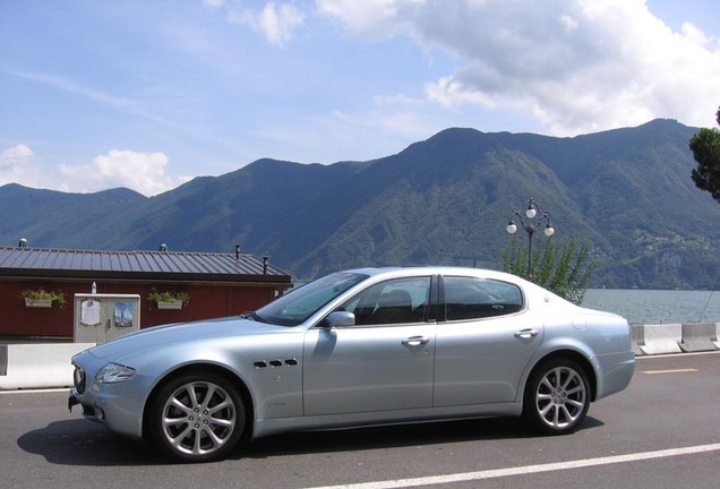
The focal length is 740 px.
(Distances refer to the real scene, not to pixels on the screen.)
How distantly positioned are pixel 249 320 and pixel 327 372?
97 centimetres

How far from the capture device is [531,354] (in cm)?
652

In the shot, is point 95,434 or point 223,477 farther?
point 95,434

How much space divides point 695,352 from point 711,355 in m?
0.65

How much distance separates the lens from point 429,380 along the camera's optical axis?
6.12 metres

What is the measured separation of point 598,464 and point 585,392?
1.12 meters

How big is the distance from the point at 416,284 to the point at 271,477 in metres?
2.11

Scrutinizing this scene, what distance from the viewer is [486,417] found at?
6461 millimetres

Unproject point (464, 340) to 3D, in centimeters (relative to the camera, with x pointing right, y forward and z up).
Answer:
(90, 629, -82)

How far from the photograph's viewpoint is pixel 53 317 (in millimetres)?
18109

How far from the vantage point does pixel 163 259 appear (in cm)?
2211

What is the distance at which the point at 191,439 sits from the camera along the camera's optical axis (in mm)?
5500

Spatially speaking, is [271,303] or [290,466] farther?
[271,303]

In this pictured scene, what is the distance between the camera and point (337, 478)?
5.20 m

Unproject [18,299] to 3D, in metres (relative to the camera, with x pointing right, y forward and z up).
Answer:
(-8.28, 17.86, -1.33)

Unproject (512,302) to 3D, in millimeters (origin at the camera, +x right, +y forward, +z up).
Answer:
(1397, 6750, -535)

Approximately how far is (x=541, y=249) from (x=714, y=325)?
67.4ft

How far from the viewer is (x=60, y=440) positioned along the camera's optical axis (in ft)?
20.3

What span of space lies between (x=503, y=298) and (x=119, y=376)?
3.39 metres

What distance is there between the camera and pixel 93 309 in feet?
42.8

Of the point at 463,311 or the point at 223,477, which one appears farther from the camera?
the point at 463,311
